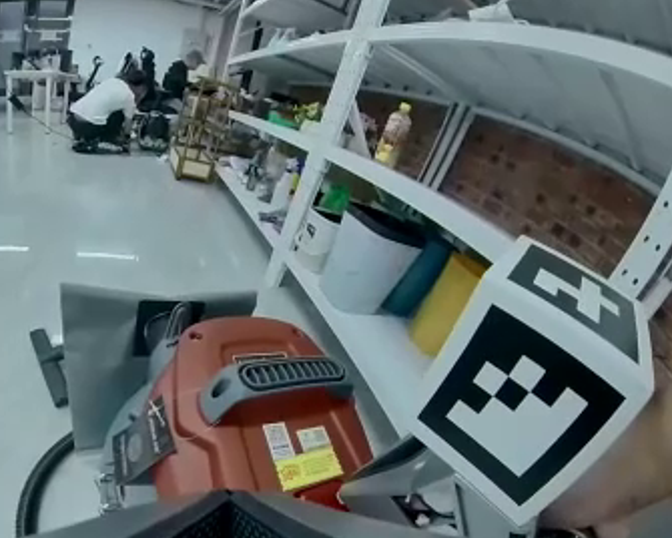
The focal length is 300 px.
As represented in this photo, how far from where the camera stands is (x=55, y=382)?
17.24 inches

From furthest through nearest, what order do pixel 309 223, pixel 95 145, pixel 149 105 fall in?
pixel 149 105, pixel 95 145, pixel 309 223

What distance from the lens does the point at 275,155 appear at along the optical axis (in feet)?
6.522

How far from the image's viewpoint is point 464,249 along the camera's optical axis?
102.9 centimetres

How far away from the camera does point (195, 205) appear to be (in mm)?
1790

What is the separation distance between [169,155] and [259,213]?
1955 mm

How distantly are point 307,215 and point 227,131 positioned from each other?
5.794 ft

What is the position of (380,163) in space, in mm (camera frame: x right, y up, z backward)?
(147, 334, -1023)

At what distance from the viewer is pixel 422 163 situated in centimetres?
153.3

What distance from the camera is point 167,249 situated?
1.187 meters

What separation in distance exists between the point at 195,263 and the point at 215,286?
17.2cm

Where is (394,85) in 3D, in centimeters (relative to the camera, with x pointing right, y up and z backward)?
(33.5, 93.4, -157.9)

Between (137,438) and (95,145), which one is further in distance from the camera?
(95,145)

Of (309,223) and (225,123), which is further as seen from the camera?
(225,123)

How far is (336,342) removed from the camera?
1122 mm

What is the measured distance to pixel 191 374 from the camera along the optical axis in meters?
0.218

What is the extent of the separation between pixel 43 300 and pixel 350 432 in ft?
3.155

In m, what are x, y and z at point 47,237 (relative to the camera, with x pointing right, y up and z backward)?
(-1.146, 0.207, -0.901)

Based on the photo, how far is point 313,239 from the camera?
3.586ft

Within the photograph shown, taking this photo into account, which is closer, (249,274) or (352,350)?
(352,350)

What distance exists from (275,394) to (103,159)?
9.412 ft

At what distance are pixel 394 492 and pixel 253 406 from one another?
4.50 inches

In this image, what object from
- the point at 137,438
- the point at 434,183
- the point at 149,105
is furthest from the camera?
the point at 149,105
